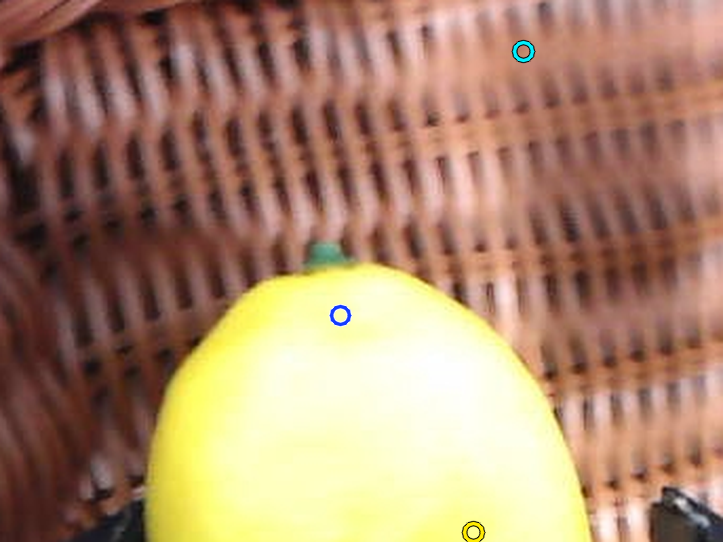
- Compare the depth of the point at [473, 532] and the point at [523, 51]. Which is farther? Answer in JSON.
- {"result": "point at [523, 51]"}
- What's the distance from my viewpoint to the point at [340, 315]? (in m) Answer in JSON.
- {"result_m": 0.116}
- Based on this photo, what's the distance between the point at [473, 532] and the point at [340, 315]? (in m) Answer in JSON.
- {"result_m": 0.030}
